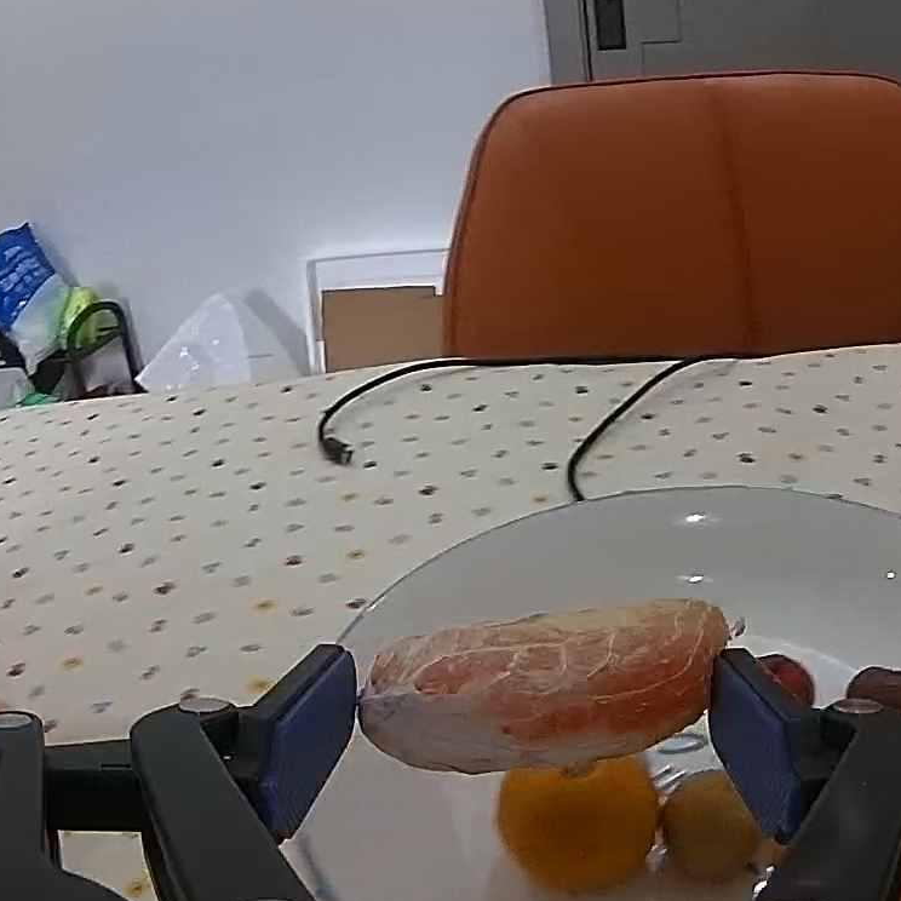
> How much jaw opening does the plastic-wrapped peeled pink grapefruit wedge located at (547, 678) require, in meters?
0.023 m
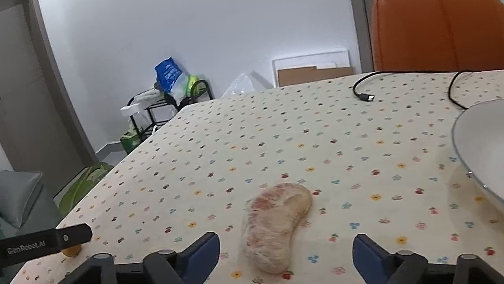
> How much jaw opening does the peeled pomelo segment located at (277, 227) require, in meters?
0.039 m
